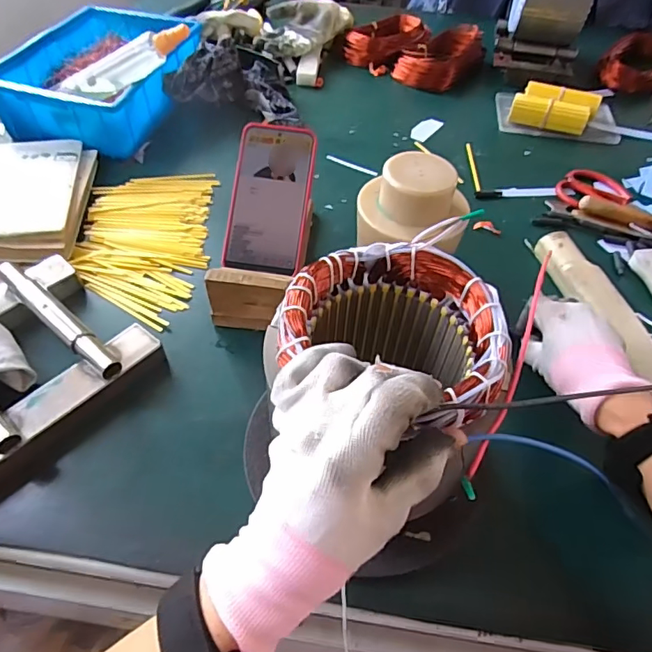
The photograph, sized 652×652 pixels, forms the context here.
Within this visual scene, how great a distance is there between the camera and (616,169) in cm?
69.8

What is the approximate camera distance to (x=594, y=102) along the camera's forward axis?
73.5 centimetres

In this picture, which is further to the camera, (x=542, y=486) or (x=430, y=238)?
(x=542, y=486)

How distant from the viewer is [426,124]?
0.762 m

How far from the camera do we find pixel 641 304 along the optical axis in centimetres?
55.2

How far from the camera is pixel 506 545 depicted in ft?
1.508

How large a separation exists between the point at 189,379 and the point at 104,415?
3.08 inches

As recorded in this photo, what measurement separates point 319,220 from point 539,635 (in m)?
0.480

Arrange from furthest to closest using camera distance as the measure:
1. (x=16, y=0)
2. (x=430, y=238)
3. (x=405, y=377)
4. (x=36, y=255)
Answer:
(x=16, y=0)
(x=36, y=255)
(x=430, y=238)
(x=405, y=377)

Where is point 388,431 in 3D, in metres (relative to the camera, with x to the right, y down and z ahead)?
(0.028, 0.047, 0.222)

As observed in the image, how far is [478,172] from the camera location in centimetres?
69.4

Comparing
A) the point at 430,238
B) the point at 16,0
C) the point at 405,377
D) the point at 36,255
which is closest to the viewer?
the point at 405,377

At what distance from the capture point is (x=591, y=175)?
0.676m

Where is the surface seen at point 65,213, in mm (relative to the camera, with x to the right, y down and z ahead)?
(-290, -125, 557)

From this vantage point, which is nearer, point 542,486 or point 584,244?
point 542,486

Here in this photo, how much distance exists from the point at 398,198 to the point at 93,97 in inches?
17.34

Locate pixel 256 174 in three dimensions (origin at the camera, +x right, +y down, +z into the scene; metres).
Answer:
(-0.074, -0.162, 0.537)

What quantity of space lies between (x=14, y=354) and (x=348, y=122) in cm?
56.4

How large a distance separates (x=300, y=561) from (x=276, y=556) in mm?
13

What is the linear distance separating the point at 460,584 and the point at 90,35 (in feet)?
2.989

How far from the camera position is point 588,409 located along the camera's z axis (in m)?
0.374

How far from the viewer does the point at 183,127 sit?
29.22 inches

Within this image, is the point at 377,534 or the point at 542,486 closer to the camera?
the point at 377,534
